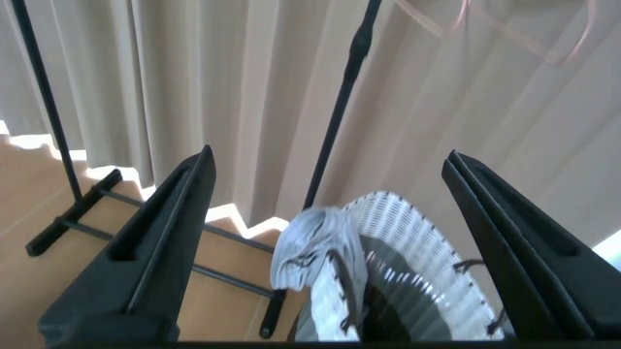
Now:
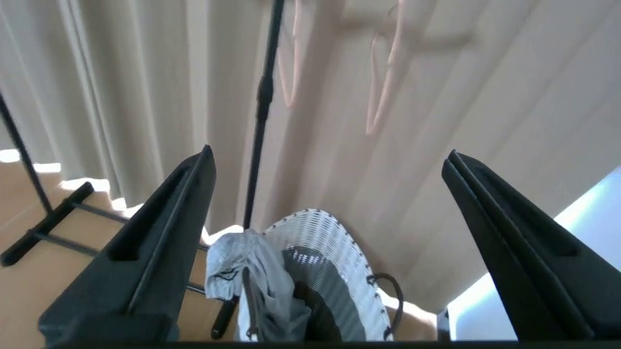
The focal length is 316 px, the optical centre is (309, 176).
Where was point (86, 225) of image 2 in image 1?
[116, 214]
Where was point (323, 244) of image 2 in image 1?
[388, 233]
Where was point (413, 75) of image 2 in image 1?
[507, 40]
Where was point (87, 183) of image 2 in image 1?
[116, 171]
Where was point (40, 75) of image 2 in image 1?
[82, 41]
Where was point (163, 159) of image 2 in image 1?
[205, 141]
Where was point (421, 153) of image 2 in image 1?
[499, 133]
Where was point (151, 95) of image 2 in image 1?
[203, 66]
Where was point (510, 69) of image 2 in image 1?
out of view
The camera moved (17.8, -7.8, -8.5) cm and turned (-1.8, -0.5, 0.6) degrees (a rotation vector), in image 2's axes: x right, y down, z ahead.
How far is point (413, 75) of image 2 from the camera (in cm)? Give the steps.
Match in image 1: (507, 40)
Lens distortion: small
Without the rotation = (507, 40) rotated by (1.8, 0.5, -0.6) degrees = (512, 25)
Shift in x = 512 - 413 = 99 px
Pixels from centre = 512 - 309 = 203 px
Depth = (focal length * move right - pixels from centre * move ahead) / shift = (316 * 17.8 - 203 * (-8.5)) / 99 = (5624.8 - (-1725.5)) / 99 = 7350.3 / 99 = 74.2 cm
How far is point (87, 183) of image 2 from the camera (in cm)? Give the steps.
Match in image 1: (116, 171)
Lens distortion: small
Without the rotation = (116, 171) rotated by (1.8, 0.5, -0.6) degrees = (120, 163)
Shift in x = 120 - 87 = 33 px
Pixels from centre = 120 - 309 = -189 px
Depth = (focal length * move right - pixels from centre * move ahead) / shift = (316 * 17.8 - (-189) * (-8.5)) / 33 = (5624.8 - 1606.5) / 33 = 4018.3 / 33 = 121.8 cm
